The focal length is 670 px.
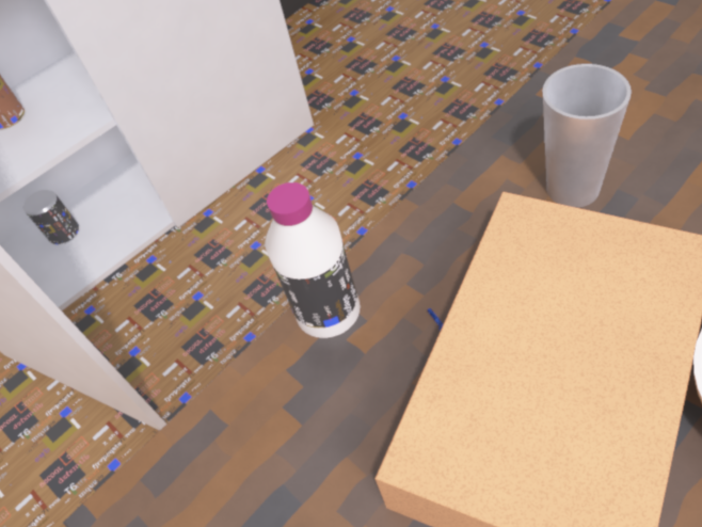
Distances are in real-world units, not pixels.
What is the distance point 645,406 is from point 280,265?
10.53 inches

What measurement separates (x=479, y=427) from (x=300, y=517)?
0.486 feet

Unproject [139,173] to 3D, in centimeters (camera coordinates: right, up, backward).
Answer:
(-51.4, 21.8, -166.7)

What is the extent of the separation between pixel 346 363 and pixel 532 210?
19.4 centimetres

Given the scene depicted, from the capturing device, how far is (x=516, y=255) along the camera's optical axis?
51.0 cm

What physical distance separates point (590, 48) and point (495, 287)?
0.385 m

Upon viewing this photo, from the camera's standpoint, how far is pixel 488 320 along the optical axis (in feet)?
1.571

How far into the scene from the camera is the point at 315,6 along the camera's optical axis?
201.6 cm

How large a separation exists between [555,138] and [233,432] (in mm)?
351

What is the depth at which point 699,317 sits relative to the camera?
452 mm

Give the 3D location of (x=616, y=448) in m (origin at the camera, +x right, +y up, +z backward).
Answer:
(0.164, -0.115, -0.407)

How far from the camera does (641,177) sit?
2.015ft

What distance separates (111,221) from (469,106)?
2.919ft

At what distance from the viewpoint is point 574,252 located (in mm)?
502

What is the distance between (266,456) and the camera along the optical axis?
51.1 cm

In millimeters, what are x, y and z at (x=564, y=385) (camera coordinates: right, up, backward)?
(142, -81, -439)

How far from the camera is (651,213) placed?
0.587 m

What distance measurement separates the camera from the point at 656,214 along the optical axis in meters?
0.585
